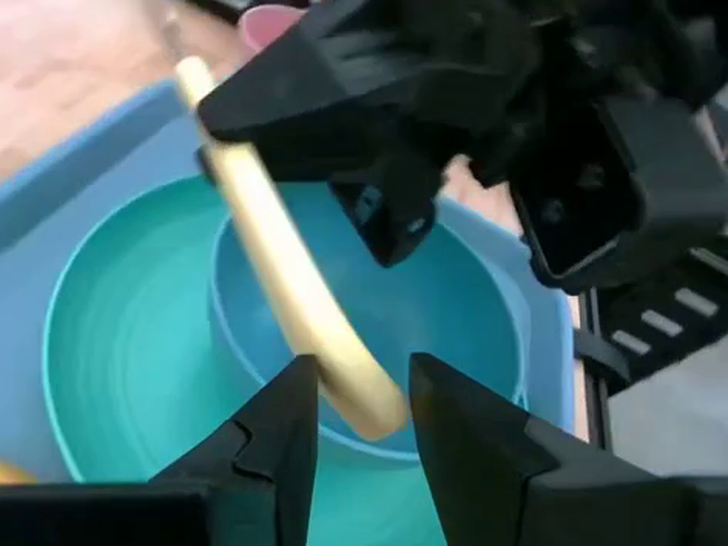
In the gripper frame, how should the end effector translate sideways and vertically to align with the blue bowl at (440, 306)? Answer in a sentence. The sideways and vertical offset from the gripper's axis to the blue bowl at (440, 306) is 5.8 cm to the right and 4.9 cm down.
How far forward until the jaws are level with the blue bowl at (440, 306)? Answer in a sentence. Depth-wise, along the approach, the blue bowl at (440, 306) lies in front of the fingers by 15.4 cm.
